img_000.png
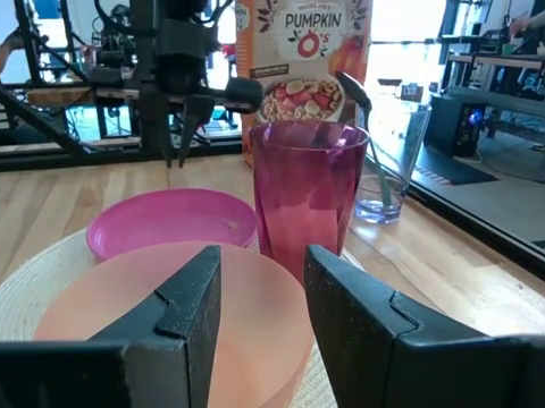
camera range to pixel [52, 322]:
221 mm
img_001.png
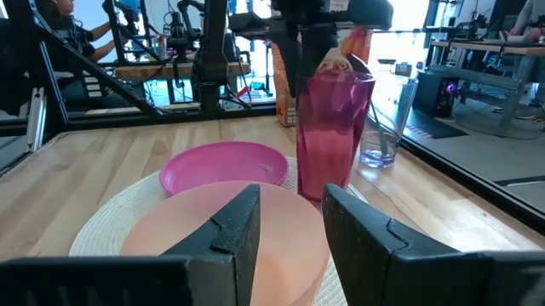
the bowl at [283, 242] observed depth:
286 mm
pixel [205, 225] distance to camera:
70 mm
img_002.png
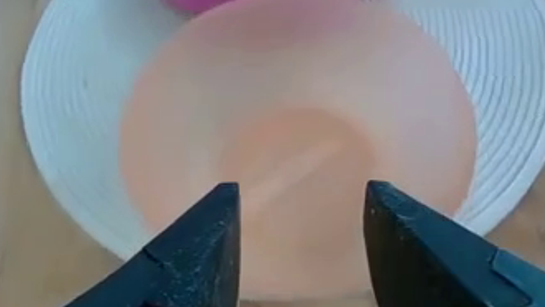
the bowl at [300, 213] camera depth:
311 mm
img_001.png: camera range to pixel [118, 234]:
332 mm
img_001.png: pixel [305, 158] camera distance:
322 mm
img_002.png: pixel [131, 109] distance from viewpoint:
275 mm
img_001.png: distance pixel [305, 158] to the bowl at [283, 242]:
98 mm
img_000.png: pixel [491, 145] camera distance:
3653 mm
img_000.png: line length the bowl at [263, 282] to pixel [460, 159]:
3590 mm
